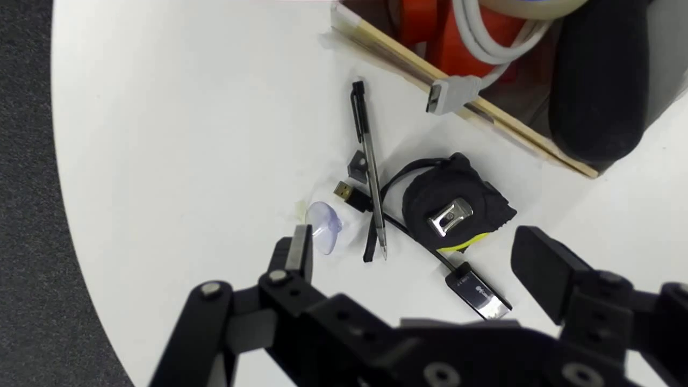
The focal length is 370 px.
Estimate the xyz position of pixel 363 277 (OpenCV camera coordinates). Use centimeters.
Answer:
(2.3, 7.9, 34.3)

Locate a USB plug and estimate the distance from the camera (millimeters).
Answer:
(353, 196), 304 millimeters

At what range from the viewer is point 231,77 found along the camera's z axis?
0.925 feet

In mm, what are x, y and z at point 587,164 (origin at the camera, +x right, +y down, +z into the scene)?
(139, -16, 206)

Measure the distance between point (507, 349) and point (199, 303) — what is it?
78 millimetres

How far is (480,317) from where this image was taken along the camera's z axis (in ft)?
1.168

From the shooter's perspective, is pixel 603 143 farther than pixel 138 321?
No

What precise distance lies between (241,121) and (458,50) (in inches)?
6.61

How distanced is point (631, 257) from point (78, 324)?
5.034 ft

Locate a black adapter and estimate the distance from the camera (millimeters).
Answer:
(479, 293), 332 millimeters

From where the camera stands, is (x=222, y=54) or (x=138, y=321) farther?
(x=138, y=321)

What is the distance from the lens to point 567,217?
0.322 metres

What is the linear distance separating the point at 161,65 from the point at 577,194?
1.163 ft

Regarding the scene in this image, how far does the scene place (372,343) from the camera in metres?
0.081

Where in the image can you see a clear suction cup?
[323,226]

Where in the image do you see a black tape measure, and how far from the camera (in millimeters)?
[449,206], 282 millimeters

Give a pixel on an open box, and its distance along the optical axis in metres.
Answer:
(549, 145), 0.202 metres

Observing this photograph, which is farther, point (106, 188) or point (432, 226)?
point (106, 188)

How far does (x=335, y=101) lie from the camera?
28.8cm

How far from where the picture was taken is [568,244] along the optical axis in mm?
331

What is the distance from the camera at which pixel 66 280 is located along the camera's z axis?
120.0cm

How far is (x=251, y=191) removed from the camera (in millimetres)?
313

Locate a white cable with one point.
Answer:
[479, 40]
